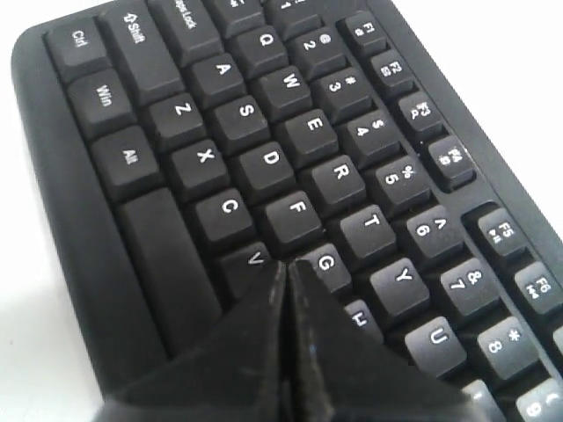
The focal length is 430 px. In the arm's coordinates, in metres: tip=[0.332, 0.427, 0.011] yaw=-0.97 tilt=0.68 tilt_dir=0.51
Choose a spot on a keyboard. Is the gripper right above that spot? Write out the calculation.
Keyboard: pixel (214, 140)
Going straight down, the gripper lands at: (284, 315)
Gap right in the image ≈ -0.023 m
Gap up in the image ≈ 0.056 m
Image right, in the arm's axes = (cos(yaw), sin(yaw)) = (cos(-0.97), sin(-0.97)) = (0.565, -0.825)
Image up, in the arm's axes = (-sin(yaw), cos(yaw)) = (0.825, 0.565)
Move = gap right × image right + gap up × image up = -0.023 × (0.565, -0.825) + 0.056 × (0.825, 0.565) = (0.033, 0.051) m
New position = tip + move = (0.332, 0.427) + (0.033, 0.051) = (0.365, 0.478) m
Distance to move = √(0.033² + 0.051²) = 0.061 m
Lined up (within 0.02 m)? 0.061 ≥ 0.02, so no
